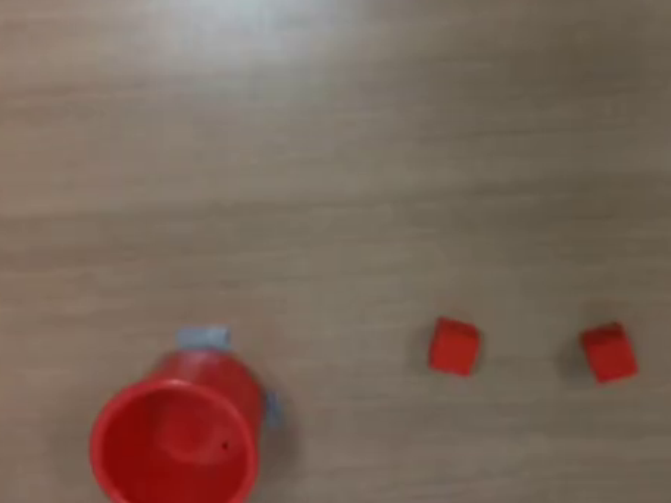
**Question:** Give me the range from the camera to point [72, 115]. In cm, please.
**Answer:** 55 cm

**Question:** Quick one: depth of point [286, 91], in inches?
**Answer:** 21 in

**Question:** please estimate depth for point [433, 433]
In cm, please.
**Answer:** 58 cm

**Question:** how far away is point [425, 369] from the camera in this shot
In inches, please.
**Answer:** 22 in

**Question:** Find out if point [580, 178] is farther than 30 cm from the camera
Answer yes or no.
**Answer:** Yes

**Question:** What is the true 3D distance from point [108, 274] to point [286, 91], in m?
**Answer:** 0.16 m

